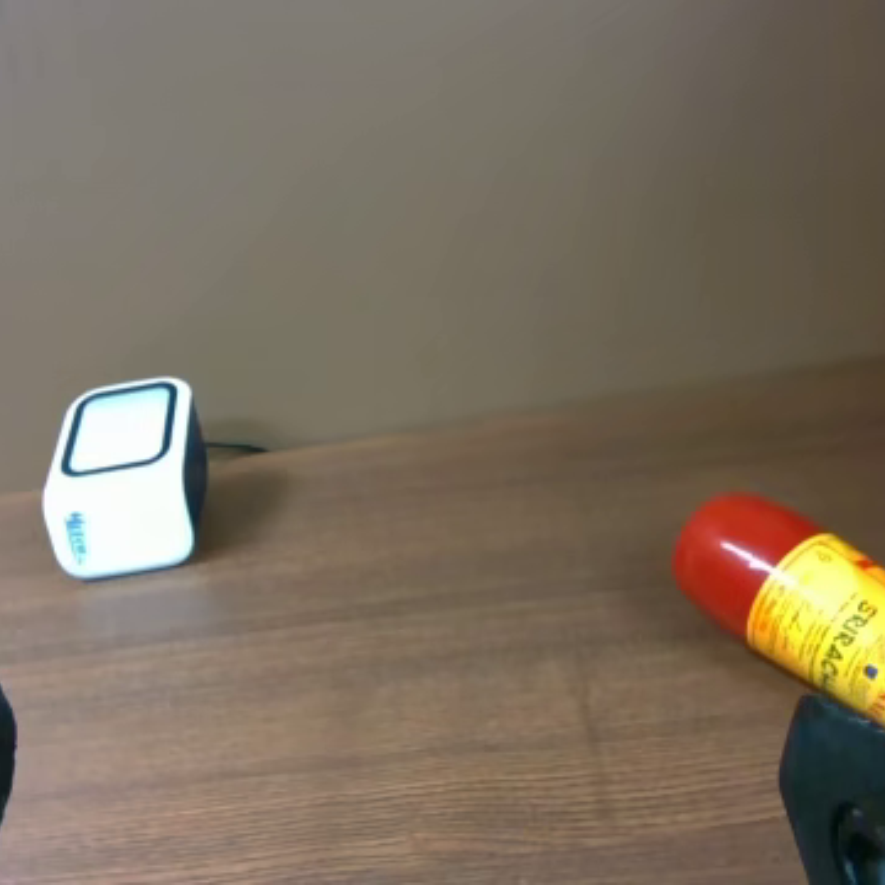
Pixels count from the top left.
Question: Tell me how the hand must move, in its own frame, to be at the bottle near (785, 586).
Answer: 15.6 centimetres right, 11.7 centimetres down and 19.8 centimetres forward

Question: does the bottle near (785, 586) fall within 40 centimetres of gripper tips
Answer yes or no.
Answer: yes

